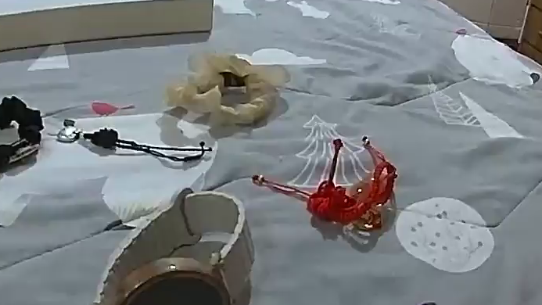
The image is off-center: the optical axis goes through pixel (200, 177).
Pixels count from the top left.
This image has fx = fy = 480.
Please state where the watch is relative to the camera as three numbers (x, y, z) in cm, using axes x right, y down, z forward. (-1.1, 3.9, 15.4)
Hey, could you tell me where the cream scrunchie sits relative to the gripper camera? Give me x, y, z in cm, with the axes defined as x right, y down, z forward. (0.6, -6.2, 32.5)
